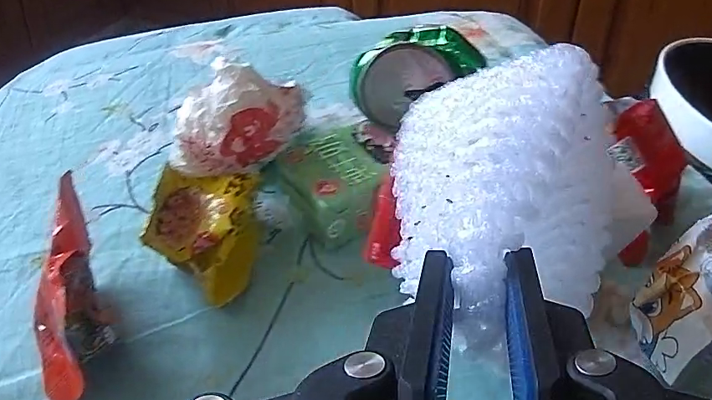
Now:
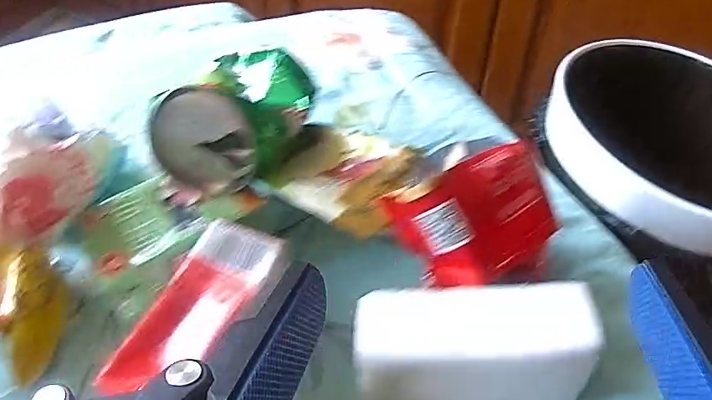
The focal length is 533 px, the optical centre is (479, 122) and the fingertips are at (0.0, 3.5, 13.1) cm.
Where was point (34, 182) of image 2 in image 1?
[263, 113]
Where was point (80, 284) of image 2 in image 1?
[272, 217]
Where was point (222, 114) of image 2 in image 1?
[429, 67]
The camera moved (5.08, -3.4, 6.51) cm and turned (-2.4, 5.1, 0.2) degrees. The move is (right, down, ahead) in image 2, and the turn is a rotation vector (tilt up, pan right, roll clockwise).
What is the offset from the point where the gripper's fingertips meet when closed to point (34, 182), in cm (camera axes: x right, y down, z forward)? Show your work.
In image 1: (263, 113)
Lens distortion: too large to triangulate
Depth by eye ≈ 15.0 cm
Right of the camera ≈ -17.1 cm
Down from the camera ≈ 2.3 cm
From the fingertips = (right, down, depth) − fingertips = (-17.1, 2.3, 15.0) − (0.0, 3.5, 13.1) = (-17.1, -1.2, 1.9) cm
Would closing now pinch that exact spot? no
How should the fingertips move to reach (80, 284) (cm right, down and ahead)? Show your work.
In image 1: (272, 217)
Lens distortion: too large to triangulate
Depth by eye ≈ 17.4 cm
Right of the camera ≈ -17.3 cm
Down from the camera ≈ 7.0 cm
From the fingertips = (right, down, depth) − fingertips = (-17.3, 7.0, 17.4) − (0.0, 3.5, 13.1) = (-17.3, 3.5, 4.3) cm
Would closing now pinch that exact spot? no
